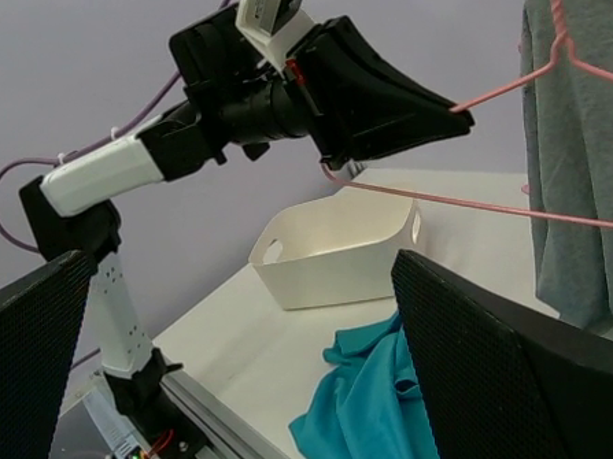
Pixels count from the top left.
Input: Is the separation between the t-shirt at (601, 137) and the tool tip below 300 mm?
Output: no
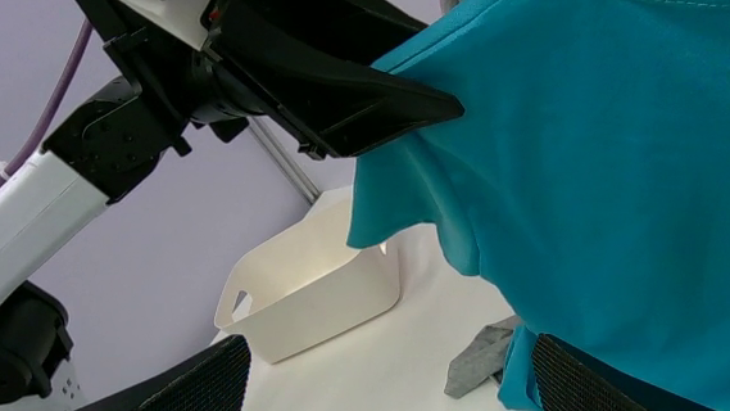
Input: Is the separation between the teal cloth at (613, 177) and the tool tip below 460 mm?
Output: yes
